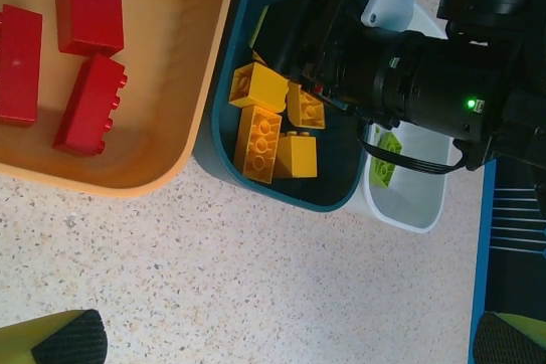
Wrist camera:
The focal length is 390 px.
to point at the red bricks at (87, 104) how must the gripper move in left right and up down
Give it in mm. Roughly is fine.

left: 127 mm; up: 9 mm

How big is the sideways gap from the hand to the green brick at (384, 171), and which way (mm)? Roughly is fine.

right: 115 mm

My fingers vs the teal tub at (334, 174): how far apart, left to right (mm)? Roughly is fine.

right: 42 mm

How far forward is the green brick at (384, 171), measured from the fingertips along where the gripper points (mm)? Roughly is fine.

369 mm

